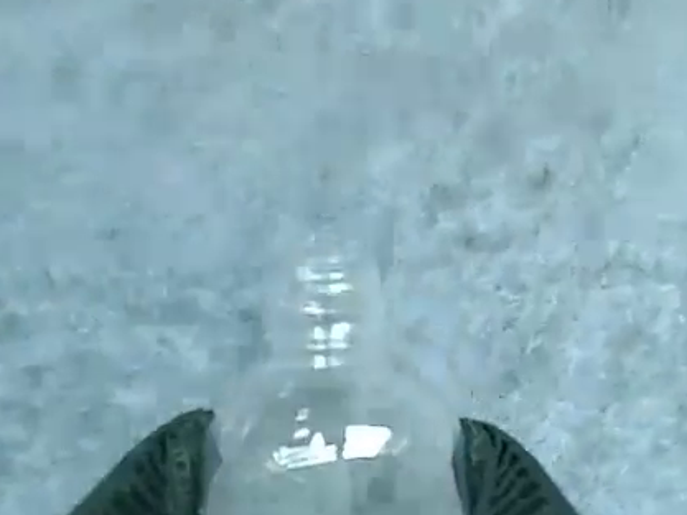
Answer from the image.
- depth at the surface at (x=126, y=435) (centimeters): 12.4
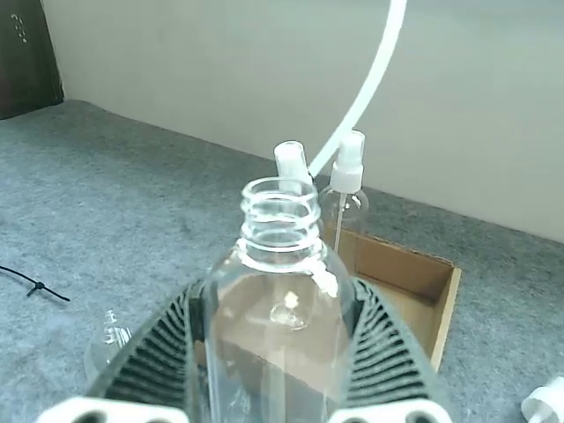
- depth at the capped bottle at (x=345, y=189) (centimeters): 28.5
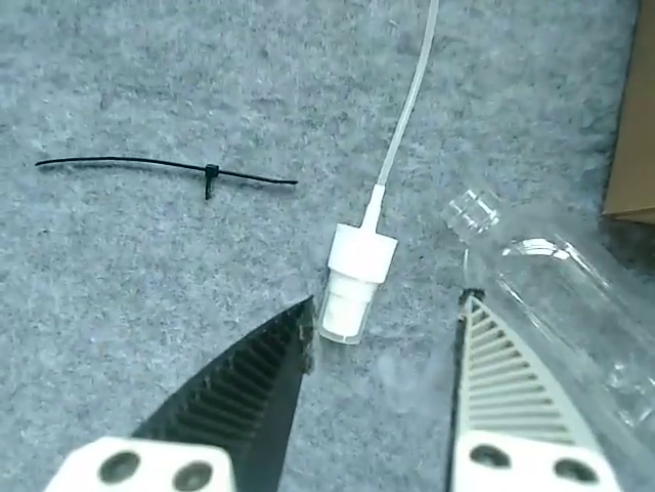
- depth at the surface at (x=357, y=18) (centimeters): 17.8
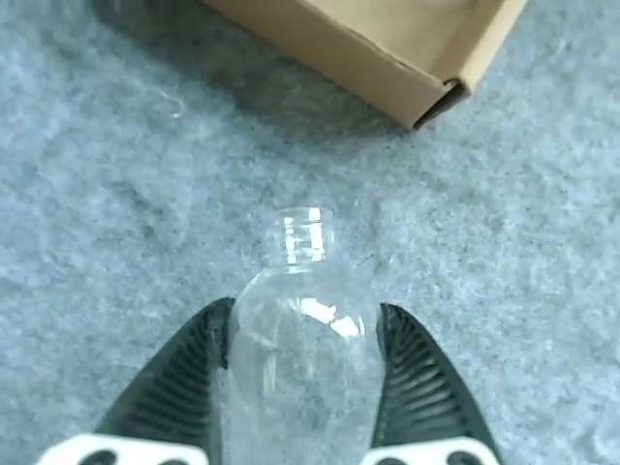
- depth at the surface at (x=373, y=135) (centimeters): 15.6
